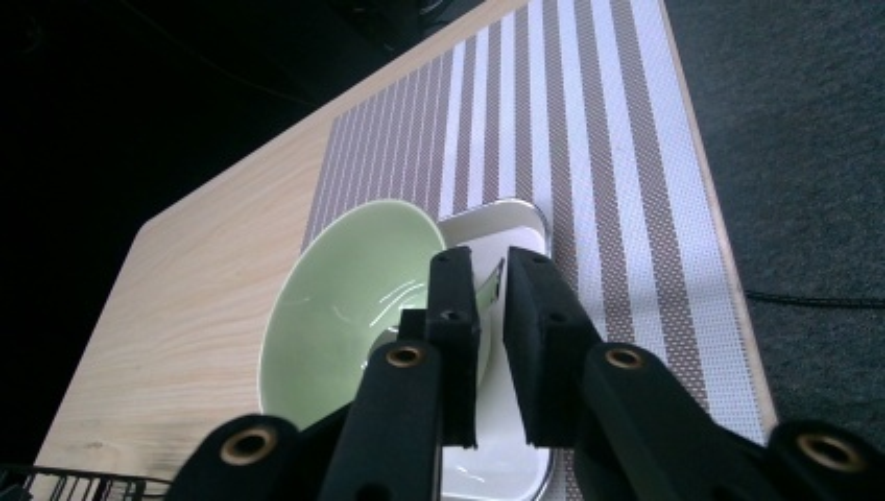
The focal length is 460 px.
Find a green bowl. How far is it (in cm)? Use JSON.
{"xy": [357, 276], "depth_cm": 25.2}
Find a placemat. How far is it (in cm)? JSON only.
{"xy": [541, 117], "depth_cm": 27.8}
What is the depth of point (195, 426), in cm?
37.7
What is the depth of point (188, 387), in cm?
41.2
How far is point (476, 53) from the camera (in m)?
0.350
